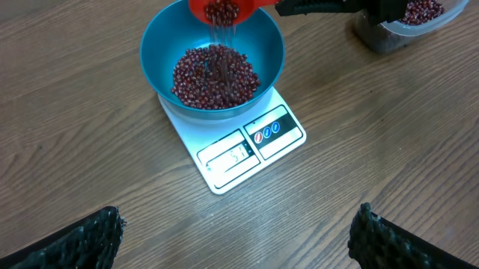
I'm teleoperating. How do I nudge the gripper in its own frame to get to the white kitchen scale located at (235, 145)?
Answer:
Left 0.7 centimeters, down 8.5 centimeters and forward 21.7 centimeters
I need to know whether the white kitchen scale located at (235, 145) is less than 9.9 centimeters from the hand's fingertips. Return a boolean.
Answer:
False
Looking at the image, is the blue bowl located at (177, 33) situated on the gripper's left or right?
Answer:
Left
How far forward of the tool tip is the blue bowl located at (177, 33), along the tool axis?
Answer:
28.3 centimeters
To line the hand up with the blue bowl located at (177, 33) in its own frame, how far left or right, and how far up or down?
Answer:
Left 8.6 centimeters and up 5.2 centimeters
